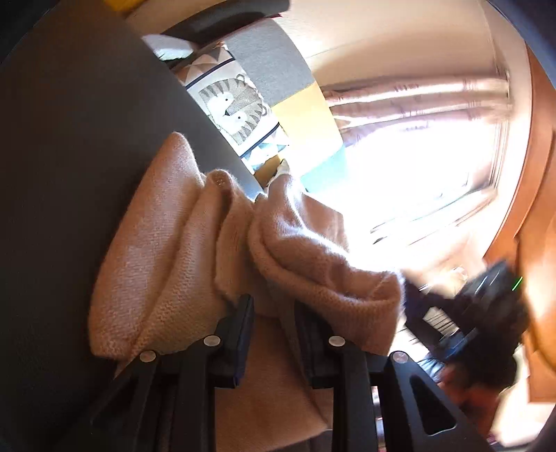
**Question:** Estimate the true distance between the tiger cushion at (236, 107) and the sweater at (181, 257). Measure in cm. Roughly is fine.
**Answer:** Just about 69 centimetres.

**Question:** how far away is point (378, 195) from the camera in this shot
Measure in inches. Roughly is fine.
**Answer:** Approximately 65 inches.

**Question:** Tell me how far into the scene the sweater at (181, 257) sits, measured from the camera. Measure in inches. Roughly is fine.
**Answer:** It's roughly 4 inches from the lens.

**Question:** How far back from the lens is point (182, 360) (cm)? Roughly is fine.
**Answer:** Depth: 7 centimetres.

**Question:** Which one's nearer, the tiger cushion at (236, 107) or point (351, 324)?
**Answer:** The nearer one is point (351, 324).

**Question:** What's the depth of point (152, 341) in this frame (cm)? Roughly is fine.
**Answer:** About 8 centimetres.

